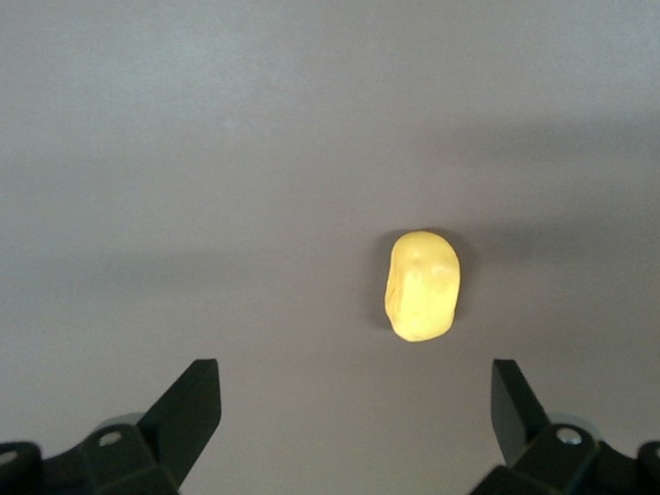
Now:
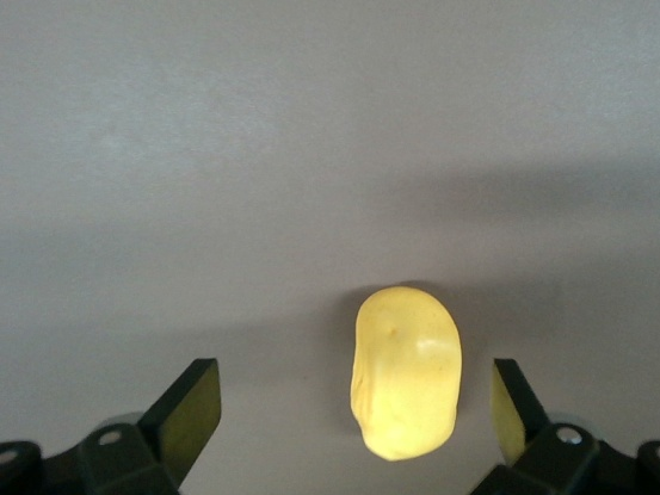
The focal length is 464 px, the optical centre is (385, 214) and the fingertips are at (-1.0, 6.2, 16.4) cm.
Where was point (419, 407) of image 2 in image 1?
[430, 308]
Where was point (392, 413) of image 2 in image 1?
[412, 310]
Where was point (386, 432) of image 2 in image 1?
[408, 322]
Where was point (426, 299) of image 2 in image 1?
[440, 240]
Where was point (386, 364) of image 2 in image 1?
[411, 280]
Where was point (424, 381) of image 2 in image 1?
[435, 291]
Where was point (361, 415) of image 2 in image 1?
[392, 312]
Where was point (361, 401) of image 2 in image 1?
[393, 303]
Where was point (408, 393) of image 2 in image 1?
[424, 298]
